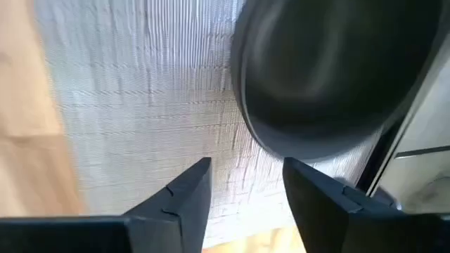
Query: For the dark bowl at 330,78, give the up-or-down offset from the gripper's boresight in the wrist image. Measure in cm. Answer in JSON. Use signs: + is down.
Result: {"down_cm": -2.8}
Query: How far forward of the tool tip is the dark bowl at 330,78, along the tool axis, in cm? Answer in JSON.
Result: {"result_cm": 9.2}
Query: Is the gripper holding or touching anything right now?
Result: No, the gripper's jaws are open and nothing appears to be held between them.
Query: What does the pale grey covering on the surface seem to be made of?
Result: It looks like woven fabric, such as a cloth or placemat.
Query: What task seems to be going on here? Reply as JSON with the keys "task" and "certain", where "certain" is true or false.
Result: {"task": "possibly reaching for the dark, round container", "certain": false}
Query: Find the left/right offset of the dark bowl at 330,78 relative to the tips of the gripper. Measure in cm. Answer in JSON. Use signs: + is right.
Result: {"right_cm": 7.2}
